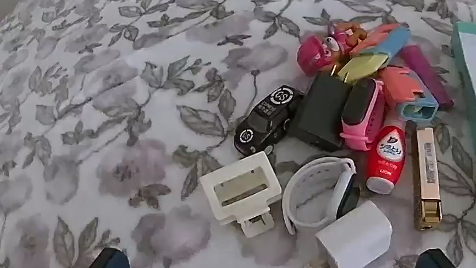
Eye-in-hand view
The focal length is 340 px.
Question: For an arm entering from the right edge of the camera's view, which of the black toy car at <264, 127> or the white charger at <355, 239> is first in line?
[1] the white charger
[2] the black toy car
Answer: 1

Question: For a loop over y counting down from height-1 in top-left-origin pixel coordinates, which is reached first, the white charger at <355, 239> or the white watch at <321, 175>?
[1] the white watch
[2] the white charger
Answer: 2

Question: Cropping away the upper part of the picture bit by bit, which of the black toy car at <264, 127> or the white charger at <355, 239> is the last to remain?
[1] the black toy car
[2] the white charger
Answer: 2

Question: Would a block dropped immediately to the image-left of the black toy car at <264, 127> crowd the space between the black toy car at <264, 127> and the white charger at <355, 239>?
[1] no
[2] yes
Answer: 1

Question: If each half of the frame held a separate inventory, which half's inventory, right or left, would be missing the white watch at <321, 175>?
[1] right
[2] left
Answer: 2

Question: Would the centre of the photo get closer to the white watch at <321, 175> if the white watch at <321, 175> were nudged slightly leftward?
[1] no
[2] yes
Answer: 2

